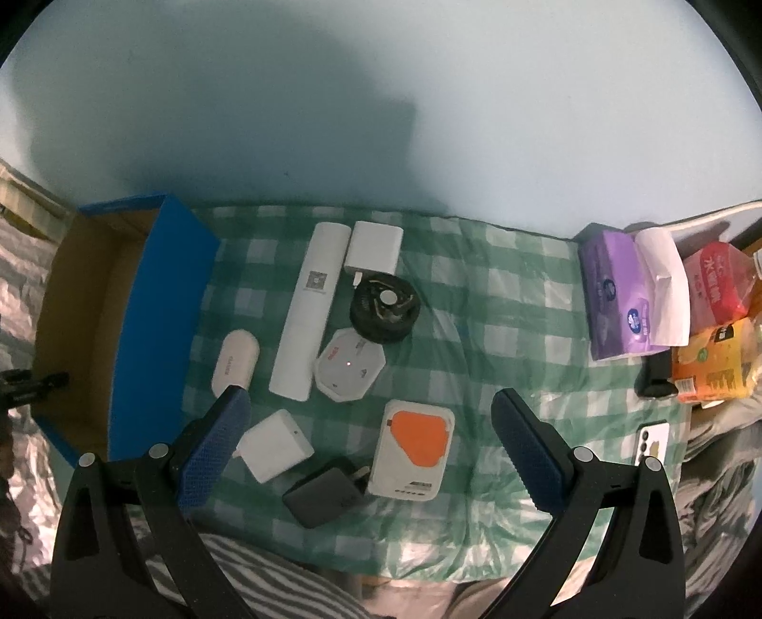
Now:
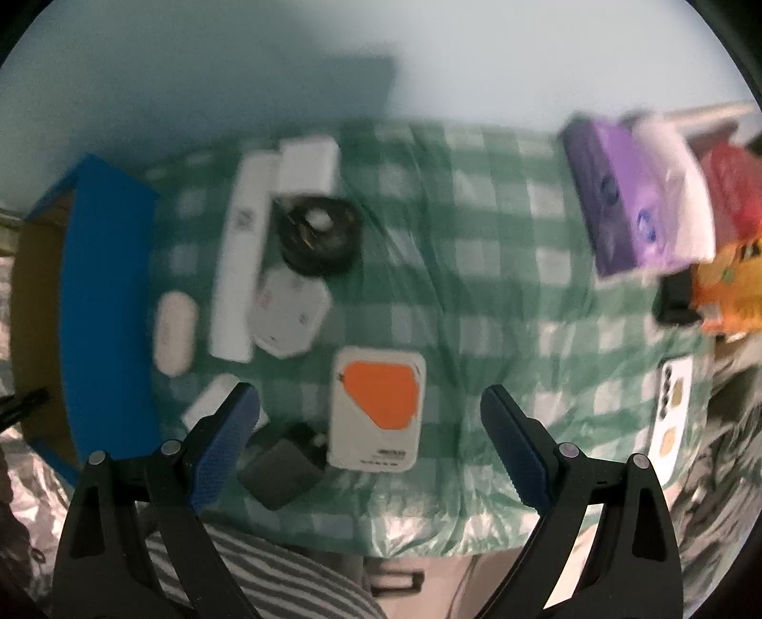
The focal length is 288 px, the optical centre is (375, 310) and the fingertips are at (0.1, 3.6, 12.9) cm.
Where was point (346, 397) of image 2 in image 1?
[391, 438]
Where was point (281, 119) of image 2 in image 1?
[358, 199]
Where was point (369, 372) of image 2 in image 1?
[412, 420]
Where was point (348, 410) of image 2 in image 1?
[391, 448]
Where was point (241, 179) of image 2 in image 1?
[315, 244]
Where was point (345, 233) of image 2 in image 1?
[406, 310]
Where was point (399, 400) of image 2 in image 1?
[432, 443]
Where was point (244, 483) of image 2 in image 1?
[287, 504]
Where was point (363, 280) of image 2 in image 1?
[411, 348]
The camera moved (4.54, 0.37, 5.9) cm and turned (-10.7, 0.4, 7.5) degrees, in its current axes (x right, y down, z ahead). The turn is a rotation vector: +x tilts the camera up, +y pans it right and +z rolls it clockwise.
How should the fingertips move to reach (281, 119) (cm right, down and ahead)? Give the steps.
Same point in image 1: (358, 199)
Lens distortion: too large to triangulate
Depth by eye ≈ 21.2 cm
Right of the camera ≈ -8.6 cm
Down from the camera ≈ -17.6 cm
Offset = (right, down, depth) - fingertips = (-8.6, -17.6, 21.2) - (0.1, 3.6, 12.9) = (-8.7, -21.2, 8.3) cm
Would closing now pinch that exact spot? no
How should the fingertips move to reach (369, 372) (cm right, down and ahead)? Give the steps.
Same point in image 1: (412, 420)
Lens distortion: too large to triangulate
Depth by eye ≈ 19.8 cm
Right of the camera = (x - centre x) × depth / focal length = (369 - 375) × 19.8 / 288 = -0.4 cm
Down from the camera = (y - centre y) × depth / focal length = (372 - 310) × 19.8 / 288 = 4.3 cm
Offset = (right, down, depth) - fingertips = (-0.4, 4.3, 19.8) - (0.1, 3.6, 12.9) = (-0.5, 0.7, 6.9) cm
Would closing now pinch that exact spot? no
